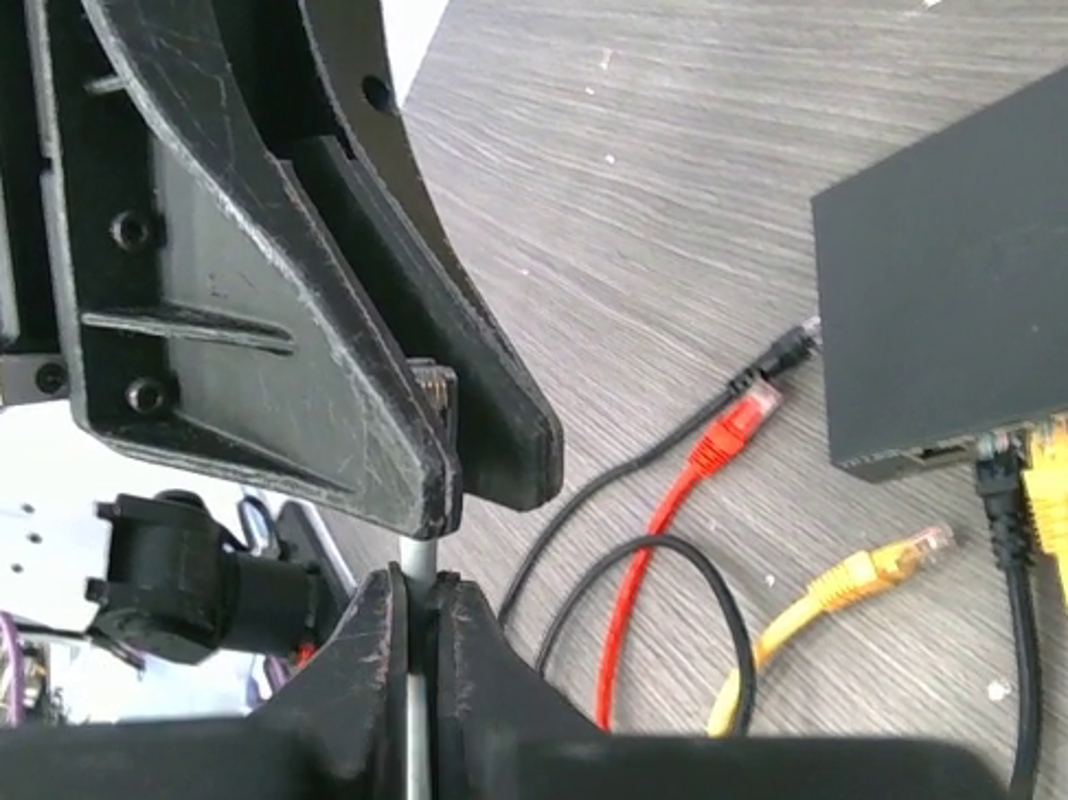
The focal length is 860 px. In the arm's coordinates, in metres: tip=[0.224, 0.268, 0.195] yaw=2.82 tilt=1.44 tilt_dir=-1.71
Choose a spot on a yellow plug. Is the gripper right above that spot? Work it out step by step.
Yellow plug: pixel (1055, 476)
Where the gripper would land: (935, 728)
Gap right in the image ≈ 0.054 m
Gap up in the image ≈ 0.052 m
Image right, in the arm's axes = (cos(yaw), sin(yaw)) = (cos(2.82), sin(2.82)) = (-0.949, 0.316)
Image up, in the arm's axes = (-sin(yaw), cos(yaw)) = (-0.316, -0.949)
Move = gap right * image right + gap up * image up = 0.054 * (-0.949, 0.316) + 0.052 * (-0.316, -0.949) = (-0.068, -0.032) m
New position = tip + move = (0.224, 0.268) + (-0.068, -0.032) = (0.156, 0.236) m
Distance to move = sqrt((-0.068)^2 + (-0.032)^2) = 0.075 m
Lined up (within 0.02 m)? 0.075 >= 0.02, so no
